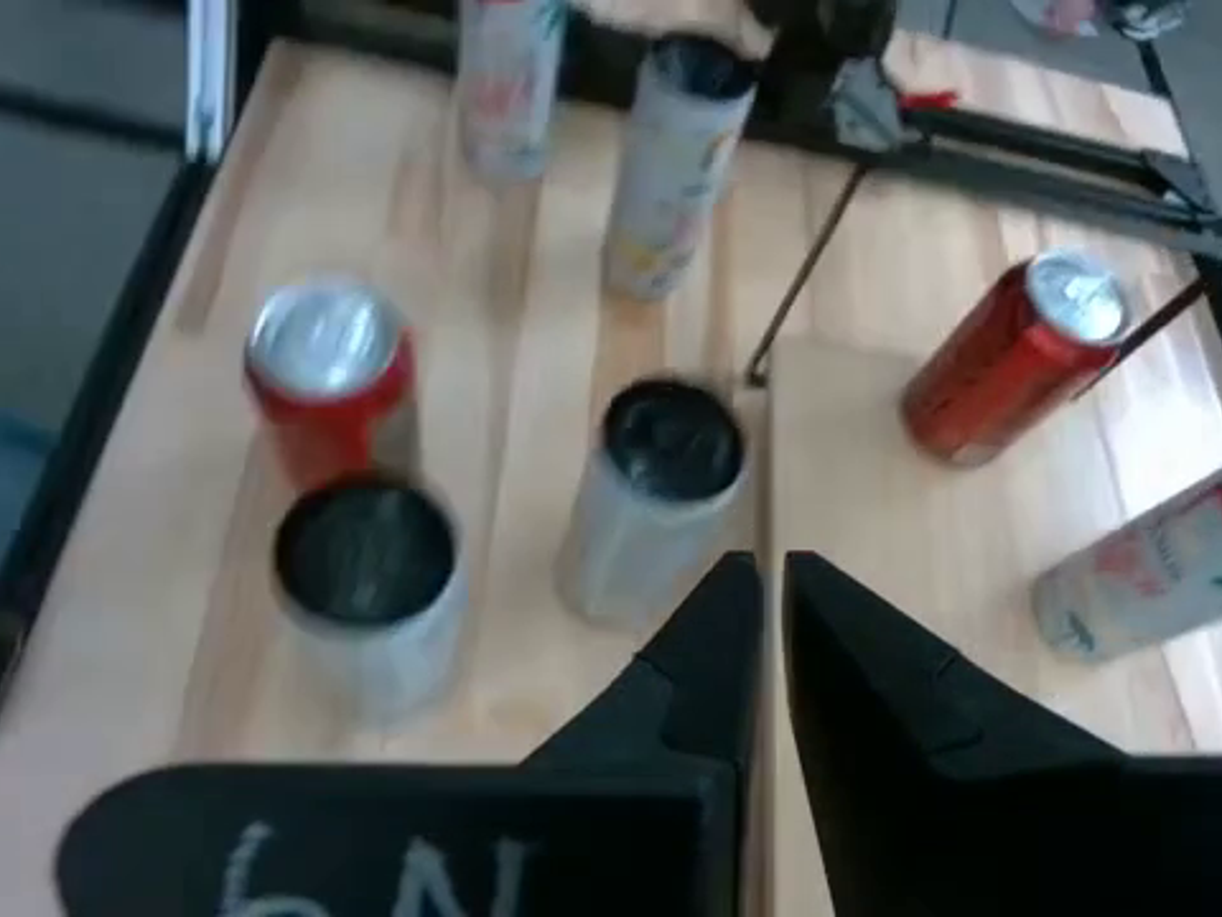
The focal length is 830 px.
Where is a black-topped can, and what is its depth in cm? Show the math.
Location: (665, 472)
Edges: (583, 478), (718, 532)
Apparent size = √((718 − 583)² + (532 − 478)²) = 145 px
Actual size ≈ 5.6 cm
Depth = focal length × actual size / apparent size = 830 × 5.6 / 145 = 32.1 cm
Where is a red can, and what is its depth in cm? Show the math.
Location: (332, 340)
Edges: (254, 394), (412, 369)
Apparent size = √((412 − 254)² + (394 − 369)²) = 160 px
Actual size ≈ 5.9 cm
Depth = focal length × actual size / apparent size = 830 × 5.9 / 160 = 30.6 cm
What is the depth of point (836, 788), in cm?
8.1
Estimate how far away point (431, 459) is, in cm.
43.7
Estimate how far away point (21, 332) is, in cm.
126.7
